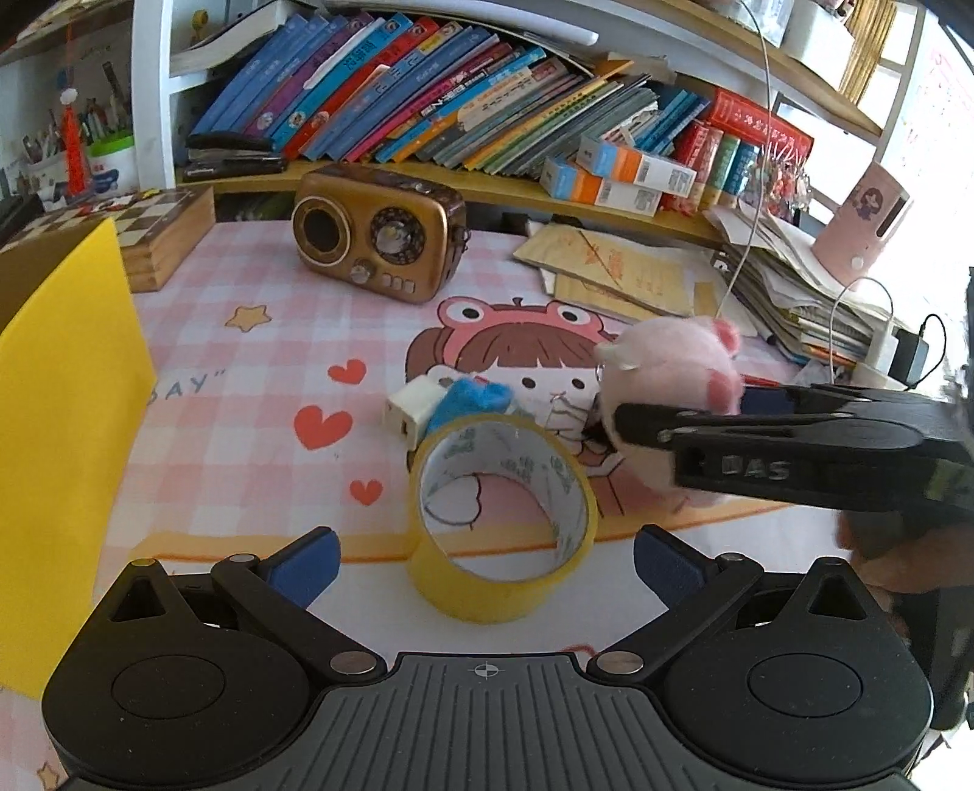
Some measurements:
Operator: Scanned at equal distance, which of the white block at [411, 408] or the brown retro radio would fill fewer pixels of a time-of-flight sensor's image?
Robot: the white block
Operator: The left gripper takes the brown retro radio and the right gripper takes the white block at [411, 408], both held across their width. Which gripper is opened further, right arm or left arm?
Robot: left arm
